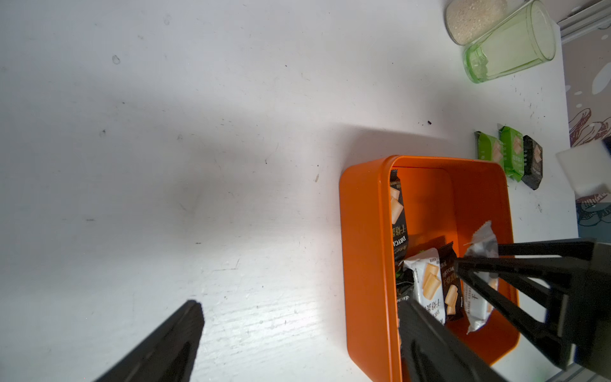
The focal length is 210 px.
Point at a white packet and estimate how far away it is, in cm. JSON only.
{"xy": [423, 263], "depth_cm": 20.7}
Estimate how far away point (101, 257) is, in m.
0.133
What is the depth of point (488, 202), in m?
0.248
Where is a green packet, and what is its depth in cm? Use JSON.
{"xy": [512, 139], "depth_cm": 34.8}
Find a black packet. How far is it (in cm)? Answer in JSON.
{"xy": [533, 150], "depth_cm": 37.5}
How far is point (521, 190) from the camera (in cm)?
37.8
